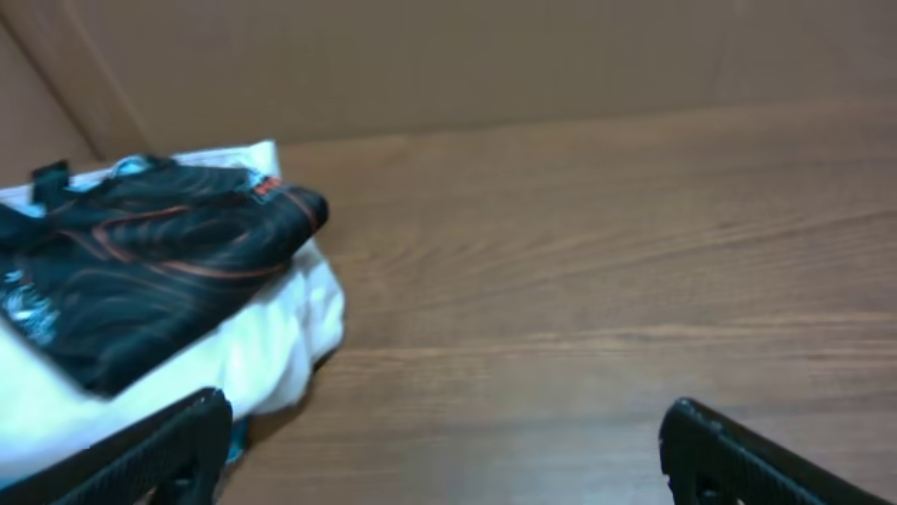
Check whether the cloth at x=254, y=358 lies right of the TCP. No
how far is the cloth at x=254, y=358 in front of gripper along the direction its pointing Still 17.0 centimeters.
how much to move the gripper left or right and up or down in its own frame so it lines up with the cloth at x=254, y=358 Move 13.0 centimeters to the left and 12.3 centimeters down.
